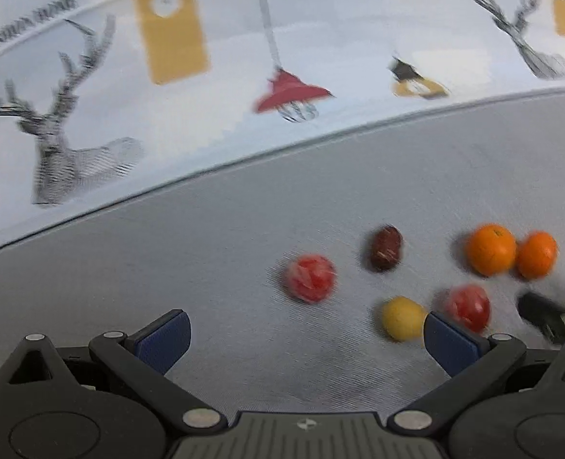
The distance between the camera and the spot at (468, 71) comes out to 0.36 meters.
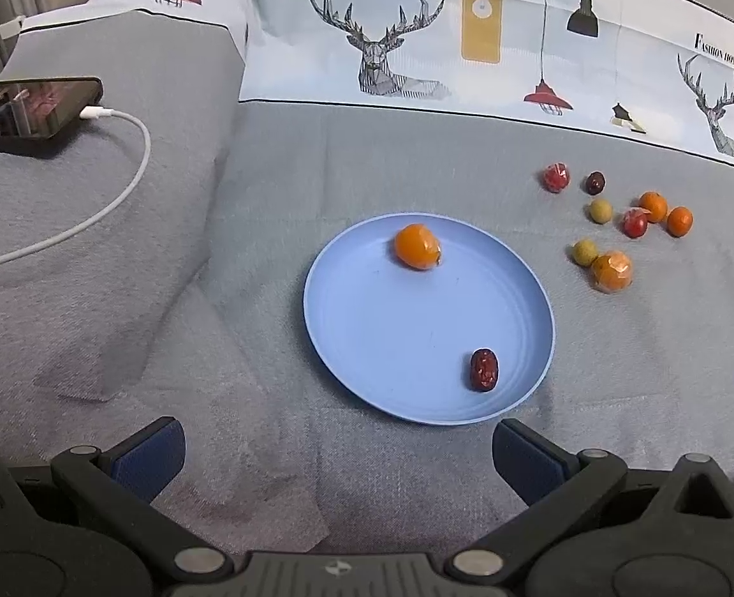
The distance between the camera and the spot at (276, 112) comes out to 0.54 meters.
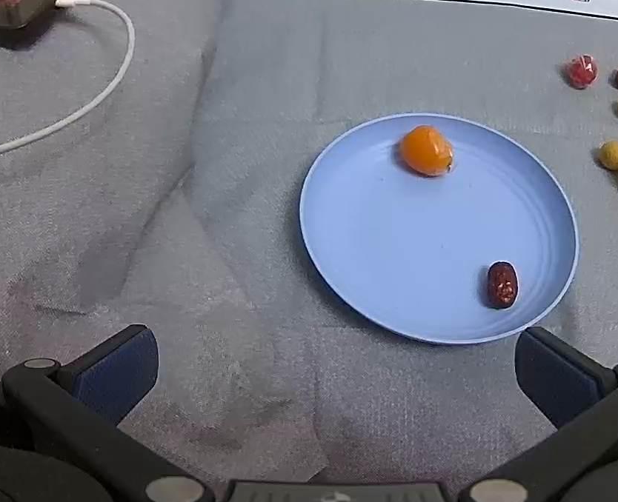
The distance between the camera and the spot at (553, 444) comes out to 0.07 meters.
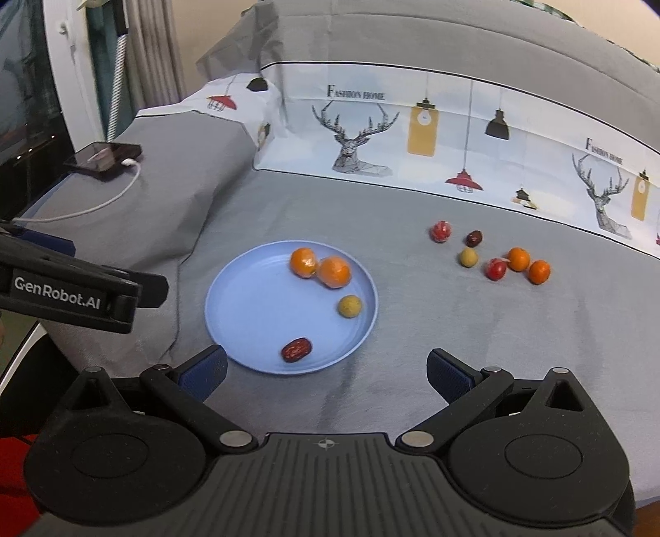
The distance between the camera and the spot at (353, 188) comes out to 0.56 meters.
